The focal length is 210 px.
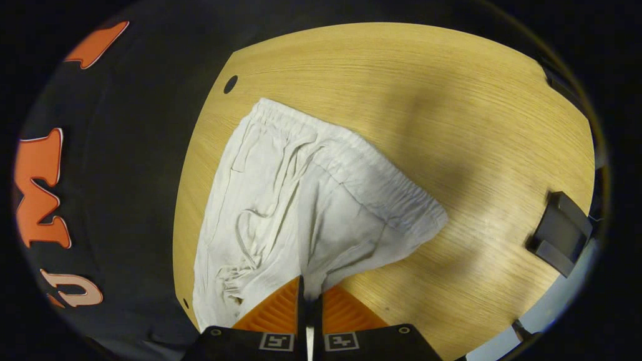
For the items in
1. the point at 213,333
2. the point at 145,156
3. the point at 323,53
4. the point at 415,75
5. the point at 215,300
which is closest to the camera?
the point at 213,333

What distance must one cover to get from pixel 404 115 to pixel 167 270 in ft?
3.071

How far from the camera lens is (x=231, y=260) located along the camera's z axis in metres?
0.277

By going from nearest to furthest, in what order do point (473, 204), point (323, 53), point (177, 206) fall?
point (473, 204)
point (323, 53)
point (177, 206)

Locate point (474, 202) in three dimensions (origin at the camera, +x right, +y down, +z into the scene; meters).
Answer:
(0.127, 0.018, 0.128)

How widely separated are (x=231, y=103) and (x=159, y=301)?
96.3 centimetres

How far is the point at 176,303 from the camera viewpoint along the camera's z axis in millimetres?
584

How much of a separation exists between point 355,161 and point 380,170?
27 millimetres

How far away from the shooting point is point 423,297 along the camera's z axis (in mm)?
135

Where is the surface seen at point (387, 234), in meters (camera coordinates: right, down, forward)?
(0.057, 0.050, 0.155)

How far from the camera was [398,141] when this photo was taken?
176 millimetres

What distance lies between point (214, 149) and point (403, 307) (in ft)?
1.458

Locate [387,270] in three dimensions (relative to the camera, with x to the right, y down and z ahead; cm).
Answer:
(6.4, 9.3, 16.2)

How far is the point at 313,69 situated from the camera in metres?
0.253

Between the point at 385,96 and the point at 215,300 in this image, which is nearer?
the point at 385,96

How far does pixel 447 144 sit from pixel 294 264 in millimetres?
208

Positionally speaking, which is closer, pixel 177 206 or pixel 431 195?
pixel 431 195

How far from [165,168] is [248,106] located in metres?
0.365

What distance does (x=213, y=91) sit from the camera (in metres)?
0.462

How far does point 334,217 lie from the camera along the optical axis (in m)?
0.178

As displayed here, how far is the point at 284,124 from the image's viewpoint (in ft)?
0.798

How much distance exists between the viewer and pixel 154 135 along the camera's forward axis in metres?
0.388
